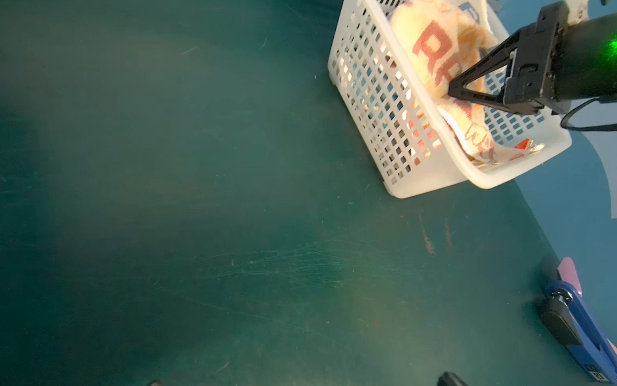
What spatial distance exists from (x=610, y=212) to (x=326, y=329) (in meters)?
0.550

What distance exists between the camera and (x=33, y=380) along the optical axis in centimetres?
12.6

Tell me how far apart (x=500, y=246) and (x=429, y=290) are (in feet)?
0.630

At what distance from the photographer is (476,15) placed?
384 millimetres

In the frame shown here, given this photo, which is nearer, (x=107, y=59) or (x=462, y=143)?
(x=107, y=59)

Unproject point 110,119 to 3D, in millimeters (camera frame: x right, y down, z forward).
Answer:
(-149, -51, 205)

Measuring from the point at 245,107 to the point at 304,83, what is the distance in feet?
0.302

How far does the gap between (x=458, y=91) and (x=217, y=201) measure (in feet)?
0.925

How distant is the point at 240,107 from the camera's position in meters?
0.270

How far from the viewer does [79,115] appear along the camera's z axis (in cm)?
19.5

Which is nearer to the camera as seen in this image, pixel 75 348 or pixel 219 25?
pixel 75 348

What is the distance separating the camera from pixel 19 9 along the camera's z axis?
20.8 centimetres

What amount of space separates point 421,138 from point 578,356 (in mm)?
410

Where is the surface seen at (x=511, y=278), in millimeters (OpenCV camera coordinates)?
(297, 118, 391)

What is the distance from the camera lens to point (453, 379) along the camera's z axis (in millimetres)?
80

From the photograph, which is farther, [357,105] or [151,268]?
[357,105]

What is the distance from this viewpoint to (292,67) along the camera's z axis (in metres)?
0.334

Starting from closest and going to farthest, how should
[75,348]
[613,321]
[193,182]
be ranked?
[75,348] → [193,182] → [613,321]

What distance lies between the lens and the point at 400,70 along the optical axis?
0.246 m

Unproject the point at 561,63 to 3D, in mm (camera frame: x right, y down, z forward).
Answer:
(210, -99, 247)

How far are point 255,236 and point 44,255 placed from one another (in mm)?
132

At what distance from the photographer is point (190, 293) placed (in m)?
0.179

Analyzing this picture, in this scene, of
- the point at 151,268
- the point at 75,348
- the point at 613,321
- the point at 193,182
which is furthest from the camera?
the point at 613,321
